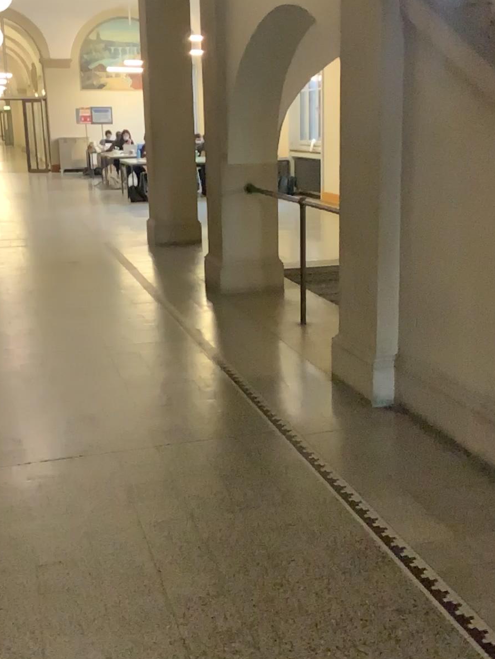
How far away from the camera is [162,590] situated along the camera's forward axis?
2945 mm

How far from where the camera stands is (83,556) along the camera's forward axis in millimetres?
3183

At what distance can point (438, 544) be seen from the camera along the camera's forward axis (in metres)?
3.18

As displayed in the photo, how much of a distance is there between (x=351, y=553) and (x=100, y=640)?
37.4 inches

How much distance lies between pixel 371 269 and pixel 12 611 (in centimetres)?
261

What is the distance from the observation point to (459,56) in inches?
151

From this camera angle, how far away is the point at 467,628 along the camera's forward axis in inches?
105

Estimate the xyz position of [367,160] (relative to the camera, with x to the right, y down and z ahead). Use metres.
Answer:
(0.64, -0.89, 4.66)

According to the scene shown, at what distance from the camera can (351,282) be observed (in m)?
4.88

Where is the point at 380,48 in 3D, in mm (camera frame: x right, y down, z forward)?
(673, -1429, 4450)

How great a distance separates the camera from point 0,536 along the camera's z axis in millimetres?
3360

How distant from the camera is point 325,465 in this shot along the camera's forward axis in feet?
12.9

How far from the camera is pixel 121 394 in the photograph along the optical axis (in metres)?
4.94

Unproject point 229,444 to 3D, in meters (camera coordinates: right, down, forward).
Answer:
(-0.08, 0.55, 4.21)

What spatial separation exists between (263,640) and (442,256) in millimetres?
2170
